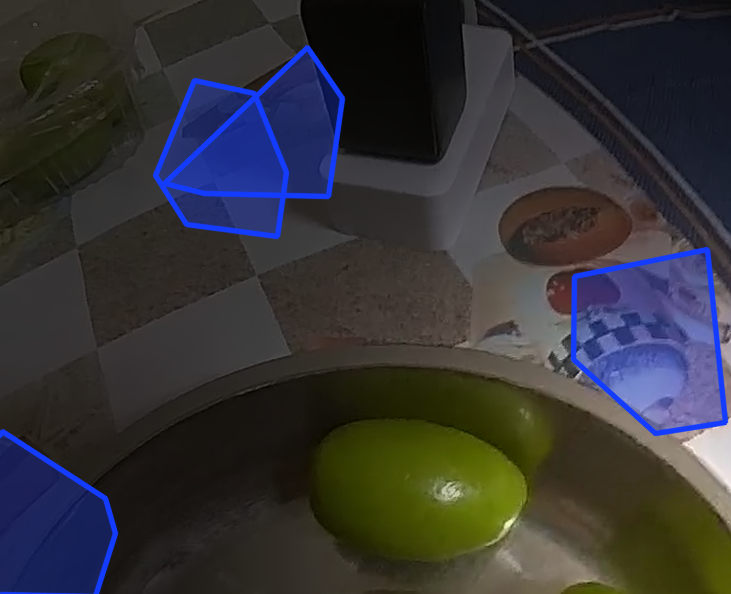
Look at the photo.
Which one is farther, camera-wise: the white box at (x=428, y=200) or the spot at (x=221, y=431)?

The white box at (x=428, y=200).

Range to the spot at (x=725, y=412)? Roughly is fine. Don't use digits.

Eighteen centimetres.

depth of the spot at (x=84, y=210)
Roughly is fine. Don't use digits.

Twenty-eight centimetres.

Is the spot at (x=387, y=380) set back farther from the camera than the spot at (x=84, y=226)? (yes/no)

No.

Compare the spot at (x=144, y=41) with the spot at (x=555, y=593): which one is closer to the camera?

The spot at (x=555, y=593).

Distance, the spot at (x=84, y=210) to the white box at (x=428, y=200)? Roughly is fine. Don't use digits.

Sixteen centimetres.

